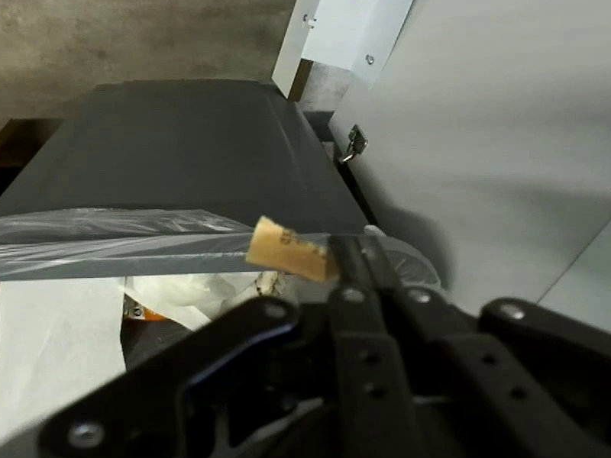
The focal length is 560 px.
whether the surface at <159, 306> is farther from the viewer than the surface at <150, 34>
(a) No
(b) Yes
(a) No
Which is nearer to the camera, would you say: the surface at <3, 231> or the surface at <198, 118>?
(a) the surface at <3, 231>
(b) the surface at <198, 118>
(a) the surface at <3, 231>
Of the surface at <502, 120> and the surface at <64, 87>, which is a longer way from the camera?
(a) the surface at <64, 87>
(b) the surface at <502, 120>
(a) the surface at <64, 87>
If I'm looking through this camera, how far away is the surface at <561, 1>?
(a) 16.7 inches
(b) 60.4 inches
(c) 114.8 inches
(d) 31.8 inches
(a) 16.7 inches
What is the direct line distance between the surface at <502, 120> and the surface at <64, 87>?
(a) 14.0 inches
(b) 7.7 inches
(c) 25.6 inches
(c) 25.6 inches
